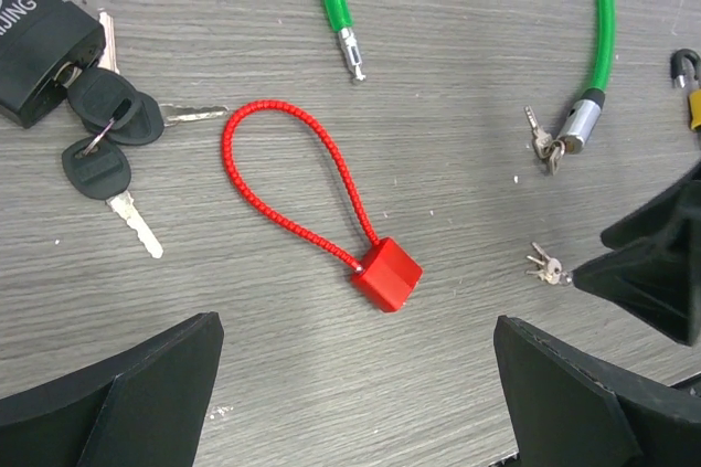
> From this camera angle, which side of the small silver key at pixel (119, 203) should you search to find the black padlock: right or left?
Left.
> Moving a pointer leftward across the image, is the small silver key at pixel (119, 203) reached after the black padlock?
No.
